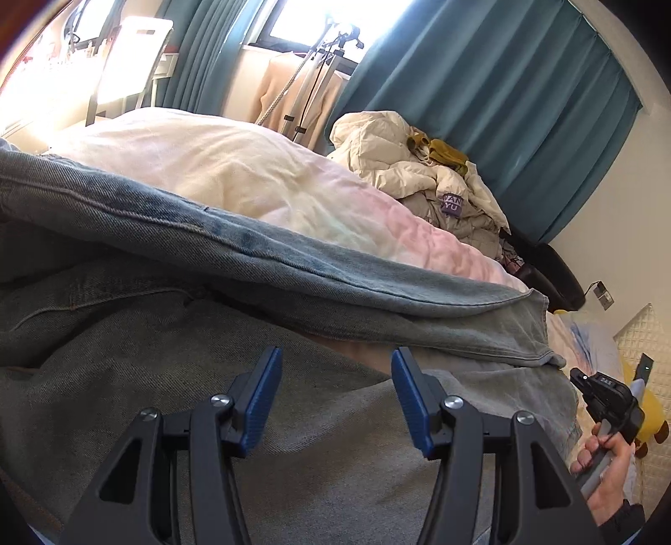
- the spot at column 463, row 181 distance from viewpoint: 85.2 cm.
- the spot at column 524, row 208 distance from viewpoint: 132.0 cm.
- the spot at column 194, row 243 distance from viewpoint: 11.7 cm.
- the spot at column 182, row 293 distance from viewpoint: 14.5 cm.
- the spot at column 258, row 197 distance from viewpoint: 26.2 cm.
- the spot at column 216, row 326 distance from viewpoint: 14.8 cm.
